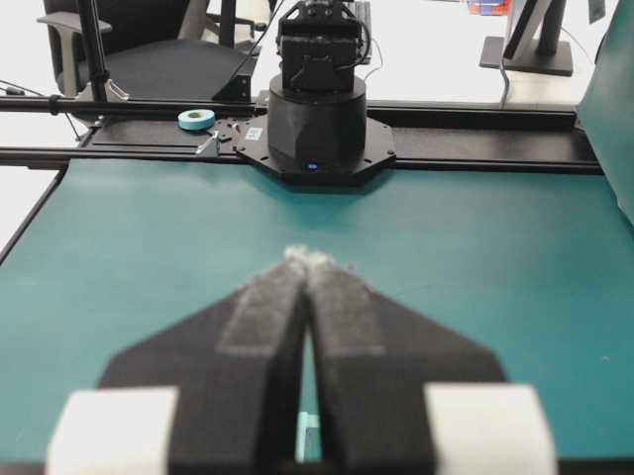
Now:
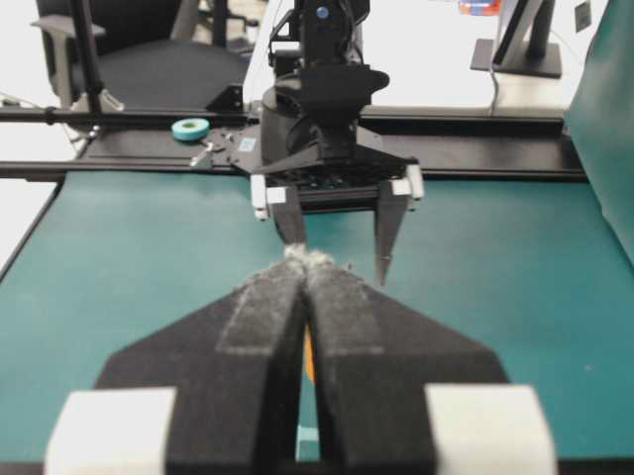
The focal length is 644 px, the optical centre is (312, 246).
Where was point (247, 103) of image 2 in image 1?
[254, 95]
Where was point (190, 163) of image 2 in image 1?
[196, 151]
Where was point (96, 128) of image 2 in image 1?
[101, 117]
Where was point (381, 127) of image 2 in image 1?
[391, 119]
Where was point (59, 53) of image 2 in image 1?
[66, 48]
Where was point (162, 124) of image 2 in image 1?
[168, 114]
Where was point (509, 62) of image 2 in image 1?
[519, 60]
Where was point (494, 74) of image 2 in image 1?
[504, 71]
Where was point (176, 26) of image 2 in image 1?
[184, 27]
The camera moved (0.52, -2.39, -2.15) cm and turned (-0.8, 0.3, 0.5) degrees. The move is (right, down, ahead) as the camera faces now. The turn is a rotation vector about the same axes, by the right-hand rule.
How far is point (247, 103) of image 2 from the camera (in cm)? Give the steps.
Same point in image 1: (254, 95)
Lens distortion: small
Corrected for the turn = (254, 95) rotated by (0.8, -0.3, -0.5) degrees = (249, 86)
Shift in y = 86 - 103 = -17 px
Pixels from centre = 86 - 246 = -160 px
Depth = (focal length · move down - pixels from centre · move ahead) / shift = (644 · (-2.39) - (-160) · (-2.15)) / (-17) = (-1539.16 - 344) / (-17) = -1883.16 / (-17) = 110.8 cm
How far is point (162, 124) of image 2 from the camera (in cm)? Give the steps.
Same point in image 1: (168, 114)
Lens distortion: small
Corrected for the turn = (168, 114) rotated by (0.8, -0.3, -0.5) degrees = (163, 106)
Shift in y = 106 - 124 = -18 px
Pixels from centre = 106 - 246 = -140 px
Depth = (focal length · move down - pixels from centre · move ahead) / shift = (644 · (-2.39) - (-140) · (-2.15)) / (-18) = (-1539.16 - 301) / (-18) = -1840.16 / (-18) = 102.2 cm
